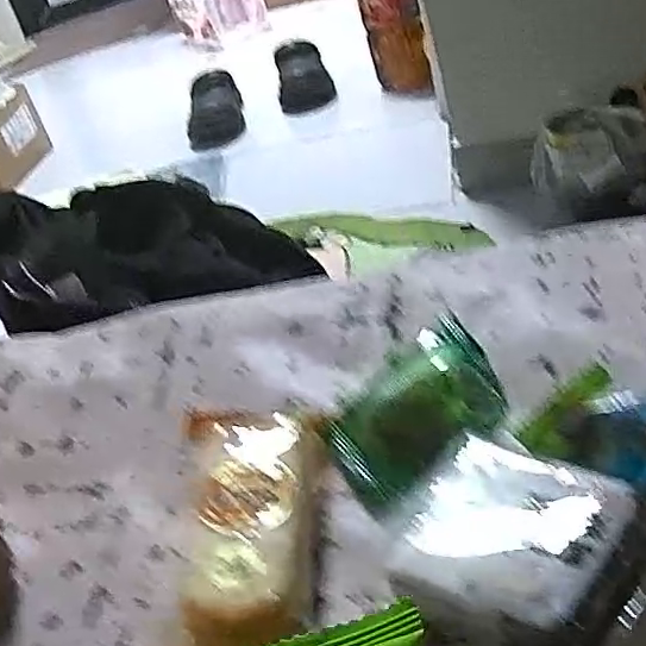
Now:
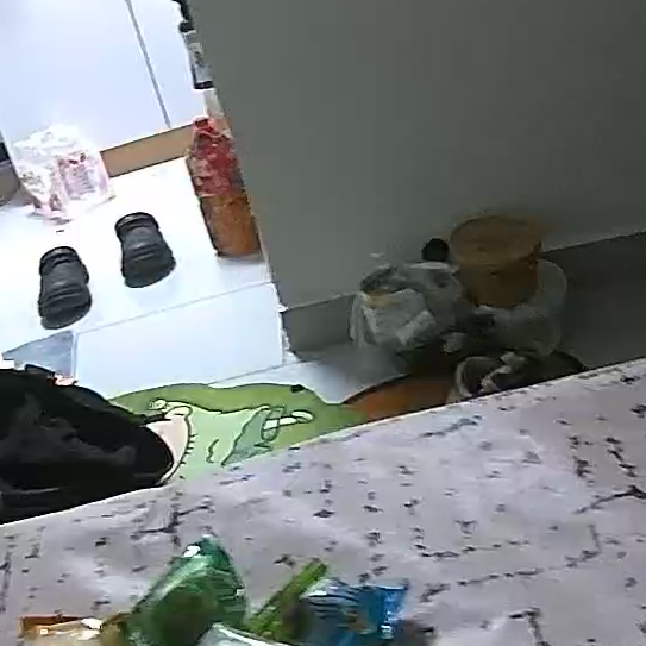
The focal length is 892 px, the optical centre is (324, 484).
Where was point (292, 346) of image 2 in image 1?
[462, 185]
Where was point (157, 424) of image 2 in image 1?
[315, 250]
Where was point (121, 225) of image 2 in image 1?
[281, 53]
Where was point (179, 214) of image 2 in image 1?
[341, 47]
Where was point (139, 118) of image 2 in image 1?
out of view
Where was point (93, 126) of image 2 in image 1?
out of view
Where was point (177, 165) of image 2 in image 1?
out of view
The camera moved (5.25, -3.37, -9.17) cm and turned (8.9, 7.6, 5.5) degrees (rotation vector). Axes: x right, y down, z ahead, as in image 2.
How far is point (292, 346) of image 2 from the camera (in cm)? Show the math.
Same point in image 1: (462, 185)
Lens distortion: too large to triangulate
Estimated depth ≈ 144.5 cm
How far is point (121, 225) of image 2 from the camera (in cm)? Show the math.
Same point in image 1: (281, 53)
Lens distortion: too large to triangulate
Estimated depth ≈ 184.0 cm
